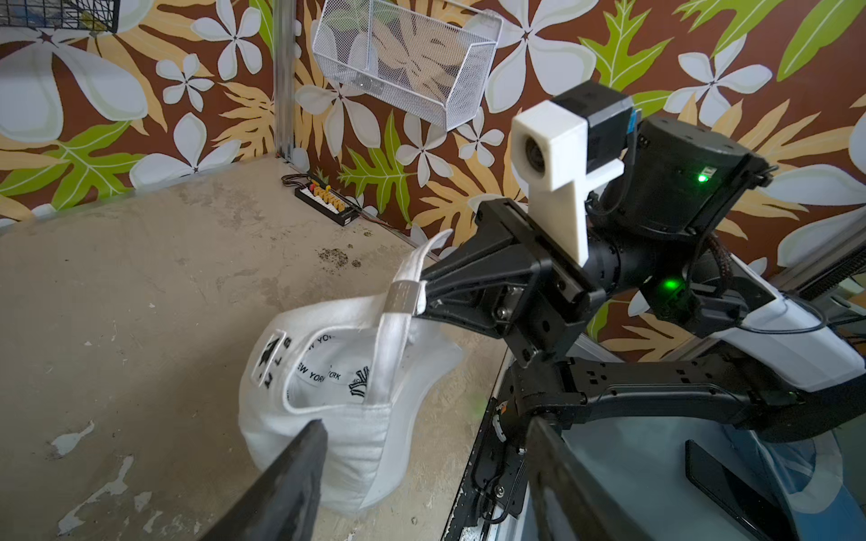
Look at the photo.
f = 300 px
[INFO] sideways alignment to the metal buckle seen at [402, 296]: Left by 0.6 in.
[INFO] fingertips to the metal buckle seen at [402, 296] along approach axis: 3.0 in.
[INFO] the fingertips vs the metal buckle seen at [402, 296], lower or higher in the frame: Lower.
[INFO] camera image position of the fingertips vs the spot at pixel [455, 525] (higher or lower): Higher.
